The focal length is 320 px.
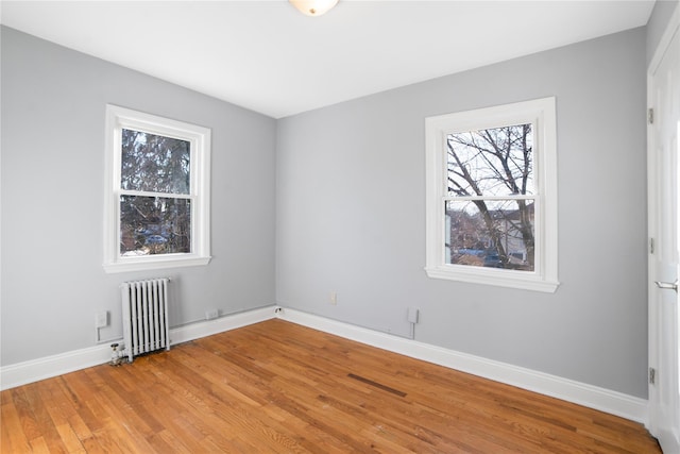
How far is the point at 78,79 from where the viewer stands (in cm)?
266

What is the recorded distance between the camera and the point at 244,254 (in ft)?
13.0

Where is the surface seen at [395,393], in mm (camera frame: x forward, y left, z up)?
(2383, -410, -1227)

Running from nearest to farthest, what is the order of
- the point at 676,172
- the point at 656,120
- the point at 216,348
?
the point at 676,172, the point at 656,120, the point at 216,348

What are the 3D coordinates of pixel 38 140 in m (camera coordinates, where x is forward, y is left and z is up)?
(2.48, 2.30, 0.66)

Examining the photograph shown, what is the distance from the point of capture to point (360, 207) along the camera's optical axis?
349 cm

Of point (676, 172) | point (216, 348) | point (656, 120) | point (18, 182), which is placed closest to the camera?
point (676, 172)

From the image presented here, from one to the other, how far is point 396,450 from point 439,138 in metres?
2.46

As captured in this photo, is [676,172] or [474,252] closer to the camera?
[676,172]

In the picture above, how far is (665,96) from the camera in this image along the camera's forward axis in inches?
69.1

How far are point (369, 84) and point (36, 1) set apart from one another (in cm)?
248

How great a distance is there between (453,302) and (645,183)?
1.57 m

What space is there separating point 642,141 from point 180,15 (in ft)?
10.3

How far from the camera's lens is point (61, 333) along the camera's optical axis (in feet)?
8.52

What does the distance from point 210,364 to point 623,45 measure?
3.95 m

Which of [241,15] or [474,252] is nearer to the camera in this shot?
[241,15]

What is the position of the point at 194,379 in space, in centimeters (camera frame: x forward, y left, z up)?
(257, 115, -121)

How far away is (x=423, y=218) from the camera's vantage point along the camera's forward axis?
9.99 feet

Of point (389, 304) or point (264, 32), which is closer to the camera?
point (264, 32)

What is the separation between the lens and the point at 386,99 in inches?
130

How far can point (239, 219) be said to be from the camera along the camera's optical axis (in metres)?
3.89

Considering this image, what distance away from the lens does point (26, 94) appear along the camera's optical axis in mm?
2420

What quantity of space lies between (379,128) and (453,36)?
1.15m
